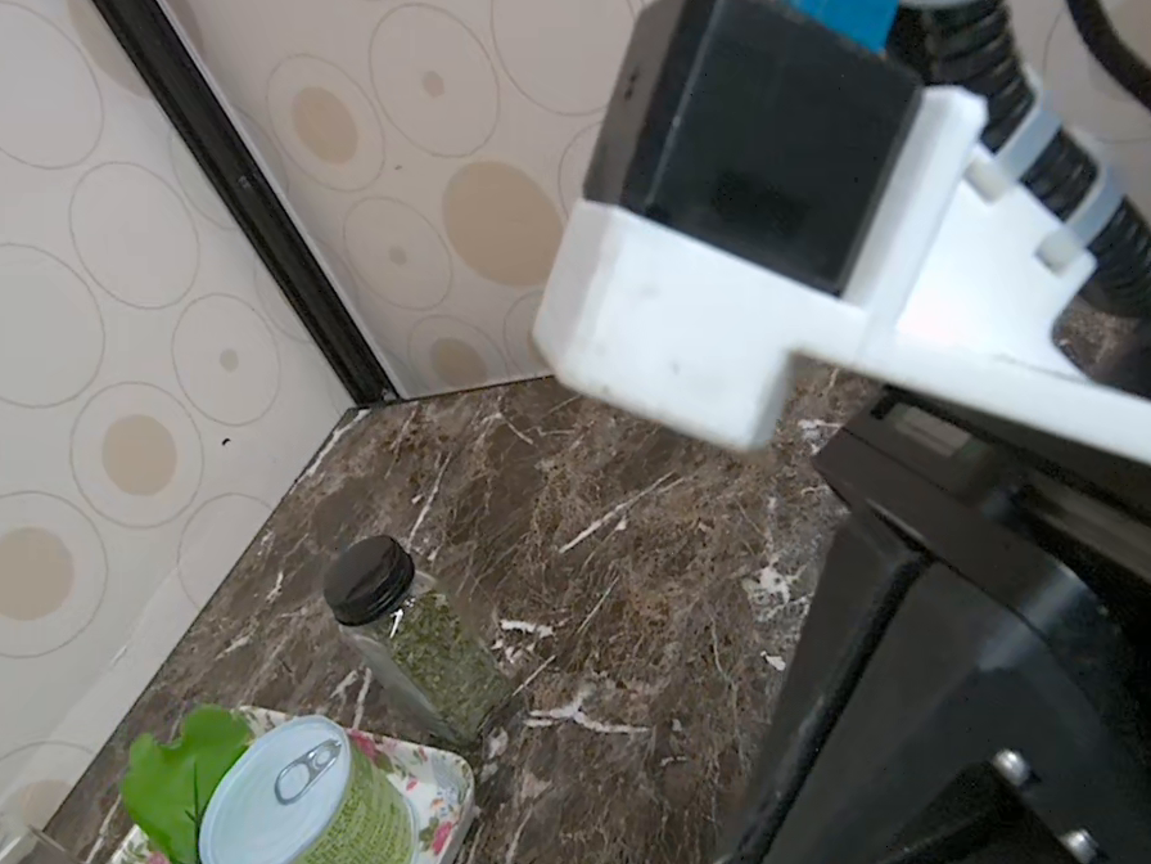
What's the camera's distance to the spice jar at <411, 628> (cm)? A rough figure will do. 41
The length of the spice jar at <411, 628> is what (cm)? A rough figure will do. 12
